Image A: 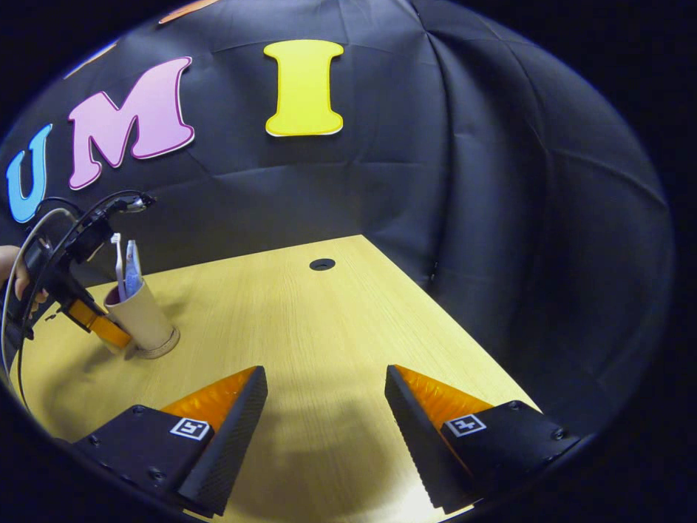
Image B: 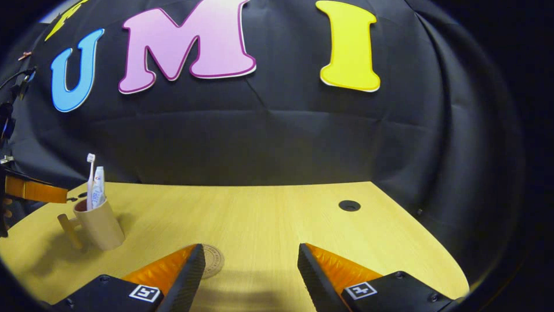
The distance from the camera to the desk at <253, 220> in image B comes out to 345 mm.
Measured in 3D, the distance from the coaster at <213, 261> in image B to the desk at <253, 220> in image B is 134 mm.
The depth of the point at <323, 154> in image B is 487 mm.
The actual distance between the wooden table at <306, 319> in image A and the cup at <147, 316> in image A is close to 233 mm.
